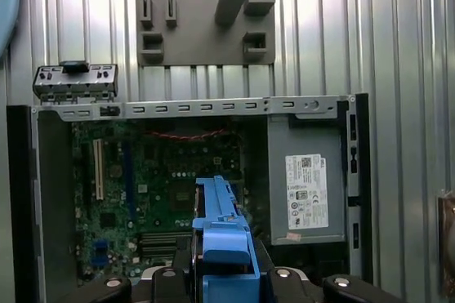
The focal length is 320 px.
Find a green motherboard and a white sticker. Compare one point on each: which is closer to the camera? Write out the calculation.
Green motherboard: at (144, 188), depth ≈ 47.0 cm
White sticker: at (308, 191), depth ≈ 33.8 cm
Comparison: 33.8 < 47.0
Closer to the camera: white sticker
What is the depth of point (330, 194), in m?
0.338
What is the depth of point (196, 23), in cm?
48.4
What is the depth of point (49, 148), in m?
0.358
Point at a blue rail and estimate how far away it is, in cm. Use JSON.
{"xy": [222, 229], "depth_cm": 13.1}
